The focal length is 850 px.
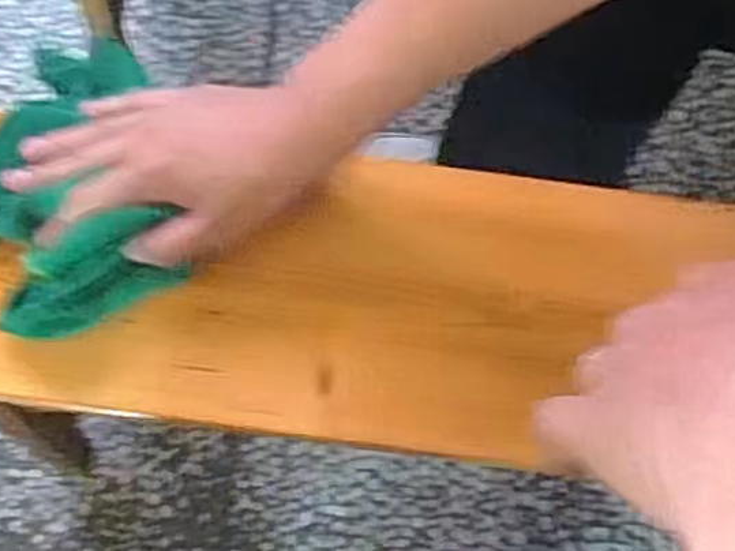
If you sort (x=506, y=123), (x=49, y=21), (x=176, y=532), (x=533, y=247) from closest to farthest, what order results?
(x=533, y=247), (x=506, y=123), (x=176, y=532), (x=49, y=21)

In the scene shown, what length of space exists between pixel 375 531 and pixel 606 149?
436 mm

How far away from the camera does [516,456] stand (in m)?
0.464

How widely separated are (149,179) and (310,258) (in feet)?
0.332

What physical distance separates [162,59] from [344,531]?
0.571m

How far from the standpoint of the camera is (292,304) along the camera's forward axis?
18.86 inches

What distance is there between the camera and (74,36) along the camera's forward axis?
0.987m

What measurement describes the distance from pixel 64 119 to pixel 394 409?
25.8cm

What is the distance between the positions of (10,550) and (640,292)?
0.678m

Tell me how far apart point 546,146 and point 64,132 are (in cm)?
39.4

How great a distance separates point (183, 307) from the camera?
18.59 inches

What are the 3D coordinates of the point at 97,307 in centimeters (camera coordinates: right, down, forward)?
(-14.7, 1.7, 45.4)

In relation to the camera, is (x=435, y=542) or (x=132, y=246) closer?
(x=132, y=246)

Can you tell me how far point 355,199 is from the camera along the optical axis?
0.493 meters

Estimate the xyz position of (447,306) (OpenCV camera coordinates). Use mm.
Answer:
(46, 17, 482)

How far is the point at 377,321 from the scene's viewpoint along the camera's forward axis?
1.573 ft

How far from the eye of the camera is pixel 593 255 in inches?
19.43

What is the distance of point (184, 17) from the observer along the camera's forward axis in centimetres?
99.9

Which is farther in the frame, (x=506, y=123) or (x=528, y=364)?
(x=506, y=123)

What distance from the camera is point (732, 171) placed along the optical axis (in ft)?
3.238

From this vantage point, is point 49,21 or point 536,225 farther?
point 49,21

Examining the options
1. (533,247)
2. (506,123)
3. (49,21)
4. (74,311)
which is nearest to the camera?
(74,311)

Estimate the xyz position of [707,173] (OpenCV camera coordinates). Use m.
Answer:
(0.390, -0.117, 0.986)
